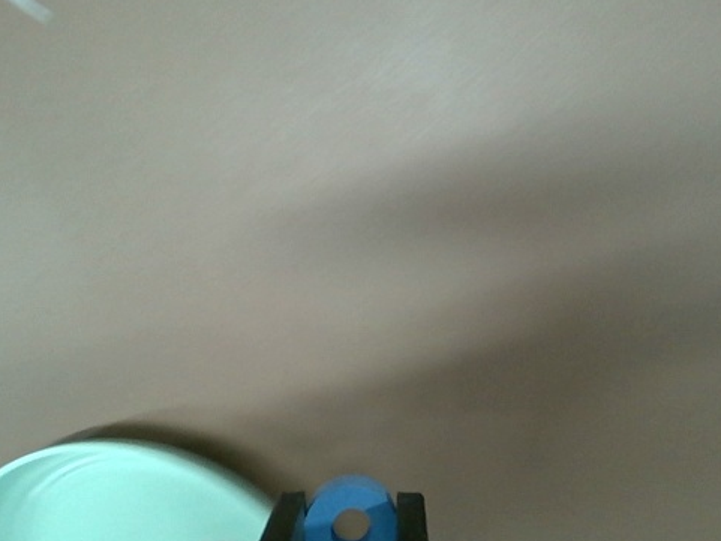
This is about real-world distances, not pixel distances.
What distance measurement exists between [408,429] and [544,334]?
74 millimetres

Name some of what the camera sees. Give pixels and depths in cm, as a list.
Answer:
- green plate (38, 540): 30.1 cm

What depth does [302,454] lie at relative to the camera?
0.883ft

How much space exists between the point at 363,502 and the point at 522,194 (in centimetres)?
13.6

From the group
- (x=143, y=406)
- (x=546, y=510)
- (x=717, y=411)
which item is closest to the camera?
(x=717, y=411)

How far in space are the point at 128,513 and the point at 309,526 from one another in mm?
185

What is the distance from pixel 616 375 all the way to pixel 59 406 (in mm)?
261

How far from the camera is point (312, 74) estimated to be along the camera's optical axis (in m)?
0.231

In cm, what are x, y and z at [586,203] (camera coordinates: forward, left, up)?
(22.3, -8.8, 2.6)

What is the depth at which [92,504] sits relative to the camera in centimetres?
29.1

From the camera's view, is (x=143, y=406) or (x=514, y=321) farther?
(x=143, y=406)

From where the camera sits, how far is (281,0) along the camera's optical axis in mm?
227

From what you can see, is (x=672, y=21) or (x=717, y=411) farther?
(x=717, y=411)

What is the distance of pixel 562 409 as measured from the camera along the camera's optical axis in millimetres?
243

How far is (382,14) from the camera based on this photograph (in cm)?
22.2

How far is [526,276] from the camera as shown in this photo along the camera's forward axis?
0.233m

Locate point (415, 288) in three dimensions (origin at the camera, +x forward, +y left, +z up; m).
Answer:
(0.243, -0.023, -0.008)

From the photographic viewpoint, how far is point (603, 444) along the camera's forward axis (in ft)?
0.798
